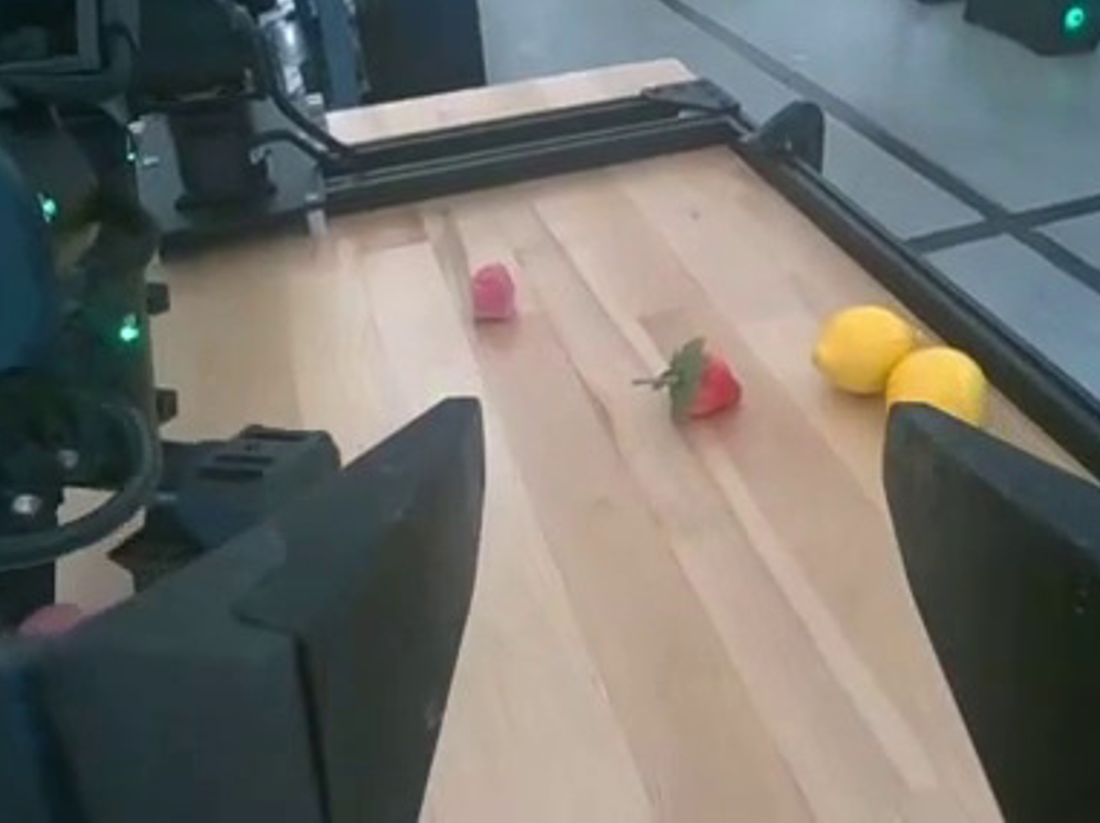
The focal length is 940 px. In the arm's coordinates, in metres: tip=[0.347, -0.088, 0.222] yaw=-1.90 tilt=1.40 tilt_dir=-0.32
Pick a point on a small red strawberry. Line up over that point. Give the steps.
Small red strawberry: at (703, 388)
Going straight down, the gripper lands: below the picture
Gap right in the picture ≈ 0.023 m
Gap up in the picture ≈ 0.287 m
Picture right, in the arm's axes = (cos(yaw), sin(yaw)) = (cos(-1.90), sin(-1.90)) = (-0.323, -0.946)
Picture up, in the arm's axes = (-sin(yaw), cos(yaw)) = (0.946, -0.323)
Move = gap right × picture right + gap up × picture up = 0.023 × (-0.323, -0.946) + 0.287 × (0.946, -0.323) = (0.264, -0.114) m
New position = tip + move = (0.347, -0.088) + (0.264, -0.114) = (0.611, -0.202) m
Distance to move = √(0.264² + (-0.114)²) = 0.288 m
Lined up already (within 0.02 m)? 0.288 ≥ 0.02, so no
